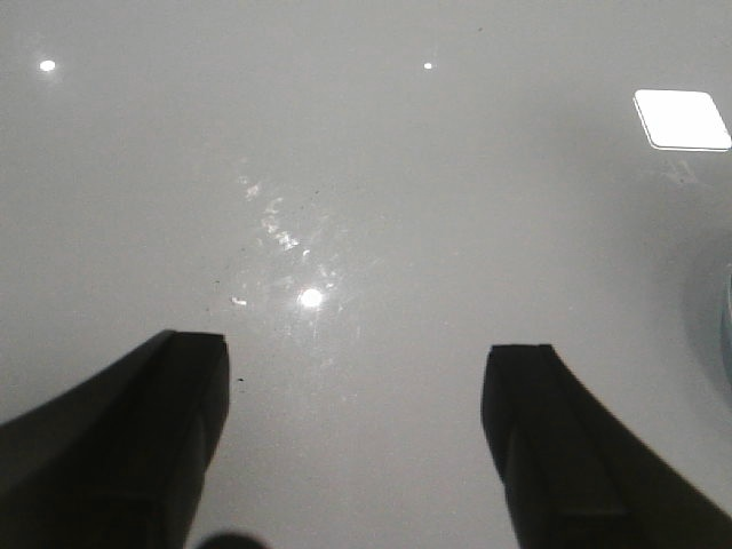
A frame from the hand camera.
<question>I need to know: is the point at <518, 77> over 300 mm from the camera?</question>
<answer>yep</answer>
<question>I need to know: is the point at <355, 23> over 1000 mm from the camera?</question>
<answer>nope</answer>
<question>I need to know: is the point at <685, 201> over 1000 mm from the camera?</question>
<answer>nope</answer>
